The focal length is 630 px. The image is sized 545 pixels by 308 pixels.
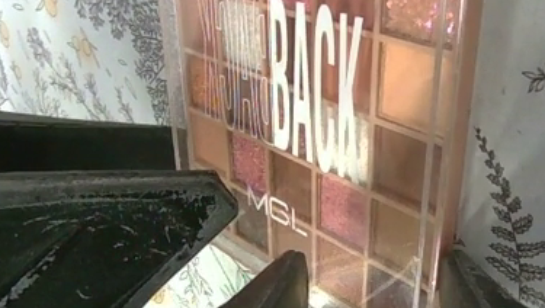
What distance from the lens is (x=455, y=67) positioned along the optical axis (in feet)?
0.407

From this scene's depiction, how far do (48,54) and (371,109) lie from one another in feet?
0.662

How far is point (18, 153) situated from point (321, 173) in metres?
0.100

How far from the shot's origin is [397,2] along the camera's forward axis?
0.425 feet

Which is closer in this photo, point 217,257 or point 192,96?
point 192,96

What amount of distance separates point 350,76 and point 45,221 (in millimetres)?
76

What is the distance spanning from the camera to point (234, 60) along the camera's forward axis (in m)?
0.175

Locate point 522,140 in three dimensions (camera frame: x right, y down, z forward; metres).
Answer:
(0.051, -0.003, 0.122)

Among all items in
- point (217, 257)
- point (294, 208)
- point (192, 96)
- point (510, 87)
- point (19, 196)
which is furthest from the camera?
point (217, 257)

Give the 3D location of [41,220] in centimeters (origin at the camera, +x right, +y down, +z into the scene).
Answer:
(-5.1, 1.5, 14.9)

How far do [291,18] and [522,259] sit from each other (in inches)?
3.06

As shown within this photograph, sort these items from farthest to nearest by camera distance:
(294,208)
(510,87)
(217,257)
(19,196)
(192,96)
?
(217,257) → (192,96) → (294,208) → (19,196) → (510,87)

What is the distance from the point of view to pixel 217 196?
6.38 inches

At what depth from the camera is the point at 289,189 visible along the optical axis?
172 millimetres

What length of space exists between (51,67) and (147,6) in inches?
3.93

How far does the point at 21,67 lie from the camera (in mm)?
333

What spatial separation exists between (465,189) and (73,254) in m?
0.092

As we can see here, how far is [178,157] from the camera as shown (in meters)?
0.211

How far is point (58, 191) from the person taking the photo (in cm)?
14.9

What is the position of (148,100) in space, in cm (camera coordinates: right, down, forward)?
(-4.4, -1.9, 24.0)

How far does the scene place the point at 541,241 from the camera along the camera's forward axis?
125mm

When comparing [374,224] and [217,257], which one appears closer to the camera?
[374,224]
